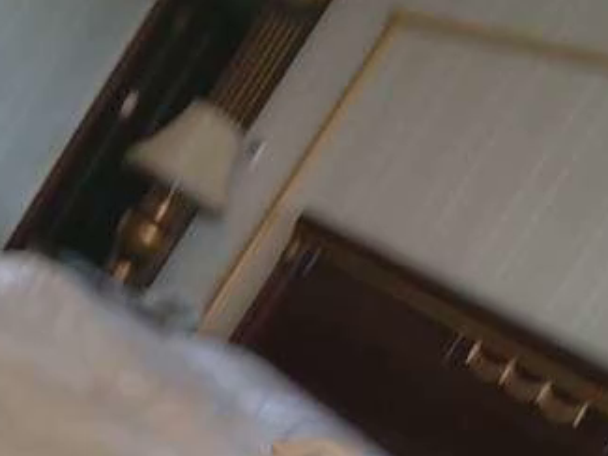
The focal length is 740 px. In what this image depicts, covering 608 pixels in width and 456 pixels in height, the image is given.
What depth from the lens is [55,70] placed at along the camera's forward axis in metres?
3.657

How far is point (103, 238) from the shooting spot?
377.5 centimetres

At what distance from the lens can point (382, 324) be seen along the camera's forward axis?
2217mm

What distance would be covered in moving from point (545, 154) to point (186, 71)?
2.194 metres

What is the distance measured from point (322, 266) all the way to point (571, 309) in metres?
0.790

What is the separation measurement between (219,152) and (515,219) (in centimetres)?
107.6

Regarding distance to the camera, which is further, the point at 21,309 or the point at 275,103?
the point at 275,103

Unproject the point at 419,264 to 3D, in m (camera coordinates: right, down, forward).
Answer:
(0.352, 0.117, 2.298)

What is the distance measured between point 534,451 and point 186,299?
1.318m

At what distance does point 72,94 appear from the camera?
3.753 m

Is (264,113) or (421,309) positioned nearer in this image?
(421,309)

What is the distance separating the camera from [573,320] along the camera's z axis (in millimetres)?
1966

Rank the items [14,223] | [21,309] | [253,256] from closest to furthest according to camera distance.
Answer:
[21,309]
[253,256]
[14,223]

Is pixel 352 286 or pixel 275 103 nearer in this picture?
pixel 352 286

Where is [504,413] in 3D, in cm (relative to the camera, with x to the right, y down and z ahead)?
(51.6, 48.3, 190.3)

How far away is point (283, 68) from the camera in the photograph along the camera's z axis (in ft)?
10.012

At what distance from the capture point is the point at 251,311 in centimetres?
251.2

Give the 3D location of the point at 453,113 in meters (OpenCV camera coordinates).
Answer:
(0.477, -0.363, 2.483)

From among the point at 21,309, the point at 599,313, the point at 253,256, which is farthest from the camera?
the point at 253,256

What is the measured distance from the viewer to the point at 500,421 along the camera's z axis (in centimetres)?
190.0

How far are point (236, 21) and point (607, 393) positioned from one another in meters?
2.702

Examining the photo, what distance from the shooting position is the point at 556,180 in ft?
7.135

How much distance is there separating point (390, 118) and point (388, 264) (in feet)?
1.927
